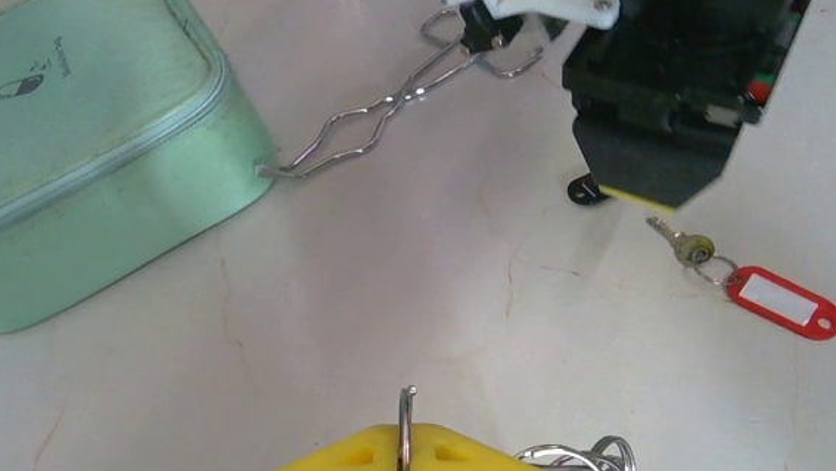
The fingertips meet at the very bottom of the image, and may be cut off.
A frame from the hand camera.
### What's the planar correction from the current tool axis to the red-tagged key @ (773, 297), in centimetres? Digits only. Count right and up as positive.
[17.6, -7.0]

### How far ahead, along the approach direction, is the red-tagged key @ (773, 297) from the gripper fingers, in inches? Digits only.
6.6

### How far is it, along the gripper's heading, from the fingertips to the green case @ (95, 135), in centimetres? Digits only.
24.5

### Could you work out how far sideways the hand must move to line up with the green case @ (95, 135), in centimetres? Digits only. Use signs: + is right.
-17.1

